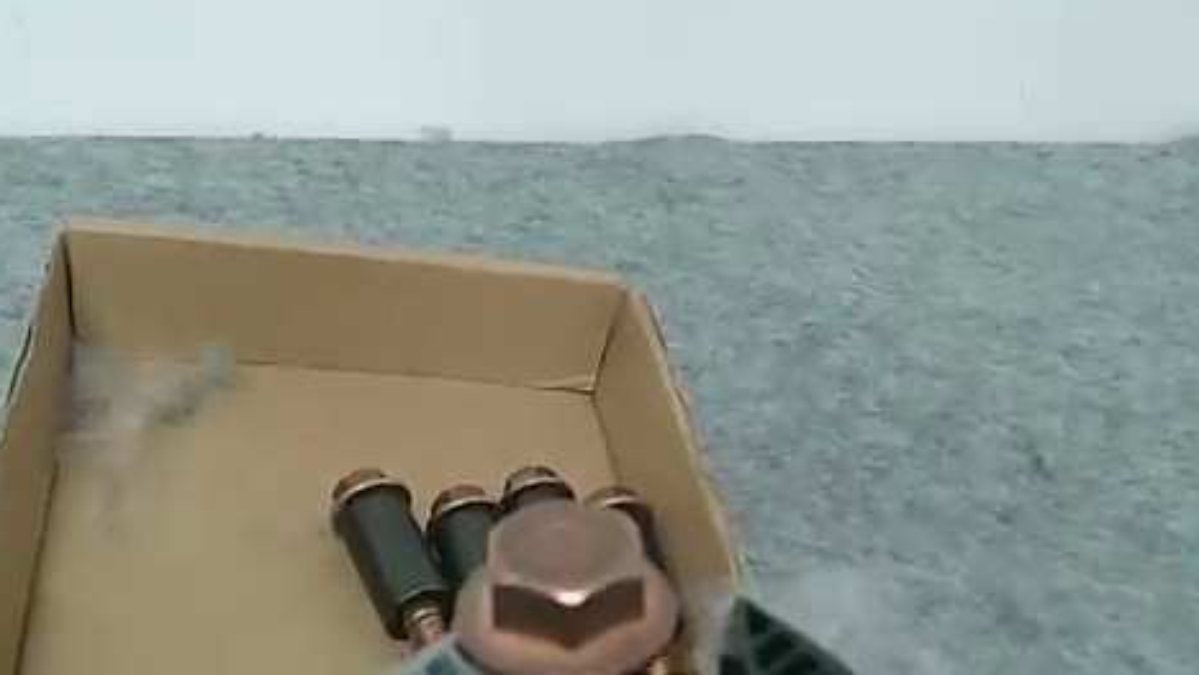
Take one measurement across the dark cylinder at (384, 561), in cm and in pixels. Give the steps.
Actual size ≈ 1.8 cm
Edges: (360, 574), (424, 541)
Size in pixels = √((424 − 360)² + (574 − 541)²) = 72 px
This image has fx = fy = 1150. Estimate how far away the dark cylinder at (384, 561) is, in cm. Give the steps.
Distance = focal length × actual size / size in pixels = 1150 × 1.8 / 72 = 28.8 cm
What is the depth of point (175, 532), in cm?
30.2
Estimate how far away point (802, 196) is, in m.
0.517
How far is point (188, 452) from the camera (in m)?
0.323
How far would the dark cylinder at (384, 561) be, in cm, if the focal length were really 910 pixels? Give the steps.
Distance = focal length × actual size / size in pixels = 910 × 1.8 / 72 = 22.8 cm
